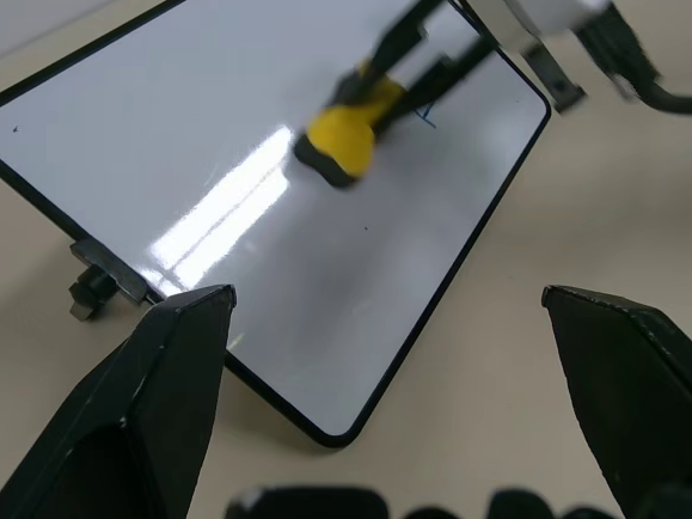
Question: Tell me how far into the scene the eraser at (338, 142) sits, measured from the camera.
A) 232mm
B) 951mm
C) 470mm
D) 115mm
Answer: A

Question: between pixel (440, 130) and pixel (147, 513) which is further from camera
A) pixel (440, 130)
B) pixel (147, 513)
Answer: A

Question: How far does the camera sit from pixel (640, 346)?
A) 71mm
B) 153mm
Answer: A

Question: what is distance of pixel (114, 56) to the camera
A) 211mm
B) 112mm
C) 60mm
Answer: A

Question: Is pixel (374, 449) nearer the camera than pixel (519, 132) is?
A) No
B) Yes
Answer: B

